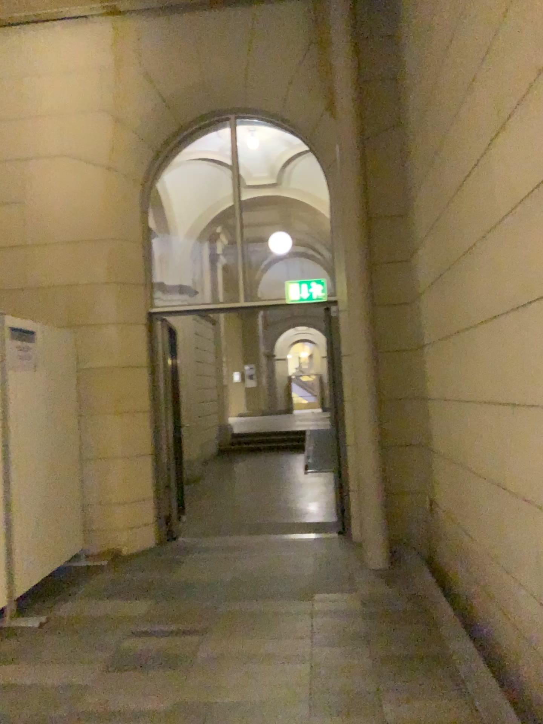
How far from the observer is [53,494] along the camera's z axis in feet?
15.1

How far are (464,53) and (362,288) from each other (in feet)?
6.51

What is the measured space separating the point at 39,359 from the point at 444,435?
2.85 meters

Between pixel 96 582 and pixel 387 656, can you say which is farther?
pixel 96 582

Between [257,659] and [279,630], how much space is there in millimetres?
365

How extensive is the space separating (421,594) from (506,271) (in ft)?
7.68

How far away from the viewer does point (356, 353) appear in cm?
457

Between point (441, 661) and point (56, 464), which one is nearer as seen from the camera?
point (441, 661)

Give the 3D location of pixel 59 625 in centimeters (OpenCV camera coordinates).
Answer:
(-127, 163, 364)

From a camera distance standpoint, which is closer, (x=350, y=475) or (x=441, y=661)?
(x=441, y=661)

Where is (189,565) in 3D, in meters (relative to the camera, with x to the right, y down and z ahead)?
(-0.64, 1.67, 4.77)

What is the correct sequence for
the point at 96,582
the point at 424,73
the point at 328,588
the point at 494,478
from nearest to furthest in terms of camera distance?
the point at 494,478 < the point at 424,73 < the point at 328,588 < the point at 96,582

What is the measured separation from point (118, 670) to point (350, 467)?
2221mm

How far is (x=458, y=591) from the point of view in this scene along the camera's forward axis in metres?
3.62

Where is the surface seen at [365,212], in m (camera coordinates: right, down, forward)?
(0.74, -1.11, 4.74)

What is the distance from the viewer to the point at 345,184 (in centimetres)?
468

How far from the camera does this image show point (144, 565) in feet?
15.9

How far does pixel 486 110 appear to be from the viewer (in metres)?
2.60

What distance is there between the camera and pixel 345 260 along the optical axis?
4.63 metres

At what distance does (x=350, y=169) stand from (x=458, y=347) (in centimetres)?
201

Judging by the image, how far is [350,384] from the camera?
4.57 meters

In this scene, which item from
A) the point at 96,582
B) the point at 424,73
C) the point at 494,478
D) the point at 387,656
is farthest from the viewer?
the point at 96,582

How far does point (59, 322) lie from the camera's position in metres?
4.88
